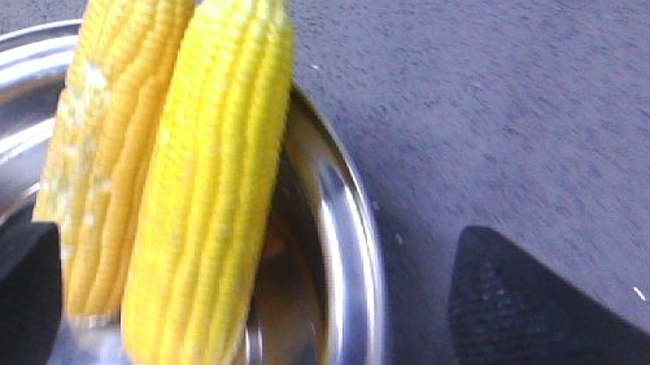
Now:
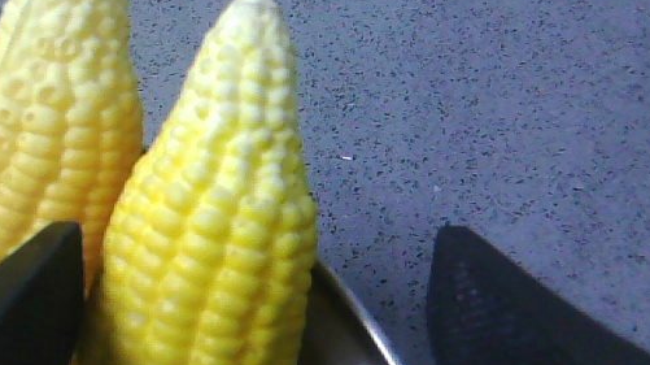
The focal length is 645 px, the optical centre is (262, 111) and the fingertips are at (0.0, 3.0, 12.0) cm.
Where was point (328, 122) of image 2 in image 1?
[302, 42]
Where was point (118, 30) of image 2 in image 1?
out of view
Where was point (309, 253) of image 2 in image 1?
[289, 54]
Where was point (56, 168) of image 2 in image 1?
[153, 23]
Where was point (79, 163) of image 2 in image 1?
[164, 21]
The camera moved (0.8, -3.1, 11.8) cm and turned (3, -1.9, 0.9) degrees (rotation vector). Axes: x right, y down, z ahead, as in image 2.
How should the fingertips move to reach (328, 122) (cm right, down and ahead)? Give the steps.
Same point in image 1: (302, 42)
Lens distortion: small
Corrected for the turn = (302, 42) rotated by (-3, 1.9, -0.9) degrees = (322, 75)
Shift in y = 75 - 122 = -47 px
Pixels from centre = 75 - 111 = -36 px
Depth = (focal length * move down - pixels from centre * move ahead) / shift = (645 * (-3.1) - (-36) * 11.8) / (-47) = (-1999.5 - (-424.8)) / (-47) = -1574.7 / (-47) = 33.5 cm
Right of the camera = (x - centre x) * depth / focal length = (328 - 262) * 33.5 / 645 = 3.4 cm
Down from the camera = (y - centre y) * depth / focal length = (122 - 111) * 33.5 / 645 = 0.6 cm
From the fingertips = (right, down, depth) - fingertips = (3.4, 0.6, 33.5) - (0.0, 3.0, 12.0) = (3.4, -2.4, 21.5) cm
If I closed now, would that point be between the fingertips? no
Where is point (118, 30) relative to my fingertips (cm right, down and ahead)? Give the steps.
Same point in image 1: out of view, so can't triangulate
Depth by eye ≈ 13.4 cm
Right of the camera = (x - centre x) * depth / focal length = (118 - 262) * 13.4 / 645 = -3.0 cm
Down from the camera = (y - centre y) * depth / focal length = (30 - 111) * 13.4 / 645 = -1.7 cm
From the fingertips = (right, down, depth) - fingertips = (-3.0, -1.7, 13.4) - (0.0, 3.0, 12.0) = (-3.0, -4.7, 1.4) cm
If I closed now, would that point be between the fingertips? no
